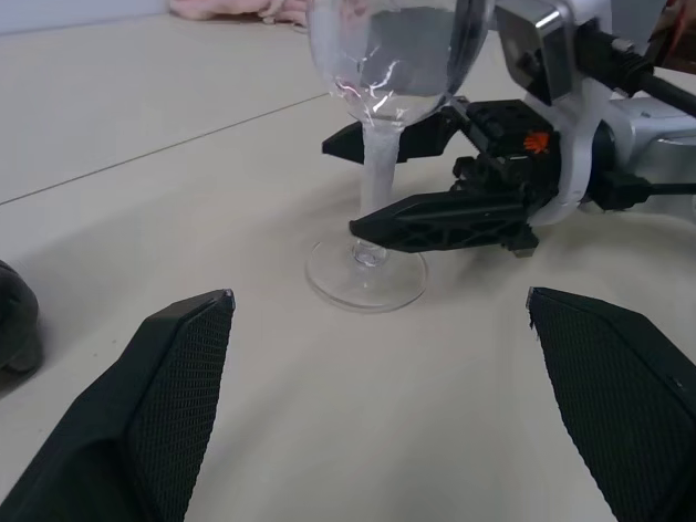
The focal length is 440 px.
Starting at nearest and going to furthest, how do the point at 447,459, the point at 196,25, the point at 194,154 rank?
the point at 447,459, the point at 194,154, the point at 196,25

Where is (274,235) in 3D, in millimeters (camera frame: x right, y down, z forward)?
(-42, -15, 253)

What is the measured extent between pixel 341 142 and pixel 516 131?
0.090 metres

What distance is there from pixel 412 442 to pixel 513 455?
1.51 inches

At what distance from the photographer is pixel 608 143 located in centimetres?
21.8

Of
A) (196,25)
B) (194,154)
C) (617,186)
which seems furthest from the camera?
(196,25)

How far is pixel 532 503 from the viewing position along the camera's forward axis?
149mm

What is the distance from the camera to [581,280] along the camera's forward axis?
0.806 ft

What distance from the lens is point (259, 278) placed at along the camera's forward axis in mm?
227

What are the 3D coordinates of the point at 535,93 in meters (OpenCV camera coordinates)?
(0.085, -0.077, 0.199)

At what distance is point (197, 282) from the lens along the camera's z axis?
8.66 inches

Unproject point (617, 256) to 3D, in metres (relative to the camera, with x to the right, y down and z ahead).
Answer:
(0.165, -0.003, 0.266)

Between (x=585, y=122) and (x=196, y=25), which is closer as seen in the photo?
(x=585, y=122)

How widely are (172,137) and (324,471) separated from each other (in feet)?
0.925

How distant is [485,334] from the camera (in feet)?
0.685

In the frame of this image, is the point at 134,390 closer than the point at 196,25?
Yes

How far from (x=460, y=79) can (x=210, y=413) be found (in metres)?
0.139

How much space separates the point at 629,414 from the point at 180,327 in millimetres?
75

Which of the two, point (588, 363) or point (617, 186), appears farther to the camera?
point (617, 186)

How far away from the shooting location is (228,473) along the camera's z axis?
150 millimetres

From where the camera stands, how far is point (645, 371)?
0.215ft

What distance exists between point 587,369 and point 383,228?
110 millimetres

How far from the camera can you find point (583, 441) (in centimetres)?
8.0
